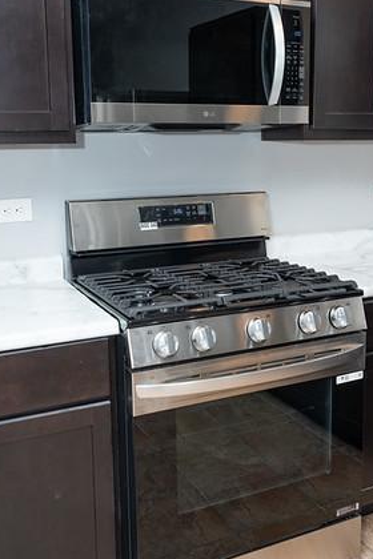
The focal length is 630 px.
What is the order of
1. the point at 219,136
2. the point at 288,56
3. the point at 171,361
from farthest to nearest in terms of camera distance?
the point at 219,136
the point at 288,56
the point at 171,361

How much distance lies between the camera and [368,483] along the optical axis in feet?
7.39

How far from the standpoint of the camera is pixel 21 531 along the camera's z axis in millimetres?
1755

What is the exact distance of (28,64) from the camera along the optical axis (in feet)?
5.92

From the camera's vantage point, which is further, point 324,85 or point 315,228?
point 315,228

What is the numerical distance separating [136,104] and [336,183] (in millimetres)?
1162

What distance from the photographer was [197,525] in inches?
72.8

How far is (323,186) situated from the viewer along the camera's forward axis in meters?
2.67

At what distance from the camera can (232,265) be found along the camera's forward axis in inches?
91.4

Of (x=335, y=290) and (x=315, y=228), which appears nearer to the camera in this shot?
(x=335, y=290)

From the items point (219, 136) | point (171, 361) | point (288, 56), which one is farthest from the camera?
point (219, 136)

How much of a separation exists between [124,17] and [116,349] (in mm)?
951

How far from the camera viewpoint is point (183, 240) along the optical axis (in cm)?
235

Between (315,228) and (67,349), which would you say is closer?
(67,349)

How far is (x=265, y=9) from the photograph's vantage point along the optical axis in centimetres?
197

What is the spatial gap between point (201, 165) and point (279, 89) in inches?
20.3

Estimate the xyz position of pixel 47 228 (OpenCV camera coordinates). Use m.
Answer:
(-0.48, -0.18, 2.22)

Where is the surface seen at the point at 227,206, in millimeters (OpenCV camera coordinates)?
(156, -280, 2422)

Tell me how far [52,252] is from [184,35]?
0.87m

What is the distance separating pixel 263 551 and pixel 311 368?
58cm

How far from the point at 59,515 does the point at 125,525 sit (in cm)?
20

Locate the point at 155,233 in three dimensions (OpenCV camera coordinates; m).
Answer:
(-0.11, -0.17, 2.30)

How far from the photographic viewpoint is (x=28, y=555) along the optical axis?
1.78 metres
